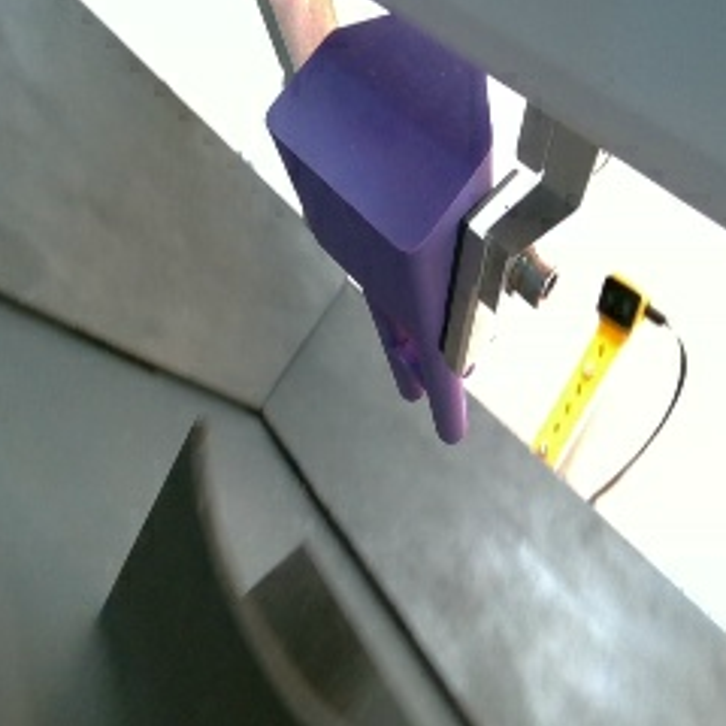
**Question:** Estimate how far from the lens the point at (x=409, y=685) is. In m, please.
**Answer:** 0.319 m.

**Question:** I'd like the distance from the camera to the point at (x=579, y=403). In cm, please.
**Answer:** Maybe 51.3 cm.

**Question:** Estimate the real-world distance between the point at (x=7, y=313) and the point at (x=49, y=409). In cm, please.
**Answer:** Close to 8.7 cm.

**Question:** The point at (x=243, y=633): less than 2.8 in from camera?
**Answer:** no

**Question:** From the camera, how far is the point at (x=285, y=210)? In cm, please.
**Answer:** Depth: 57.0 cm.

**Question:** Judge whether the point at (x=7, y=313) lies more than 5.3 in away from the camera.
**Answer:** yes

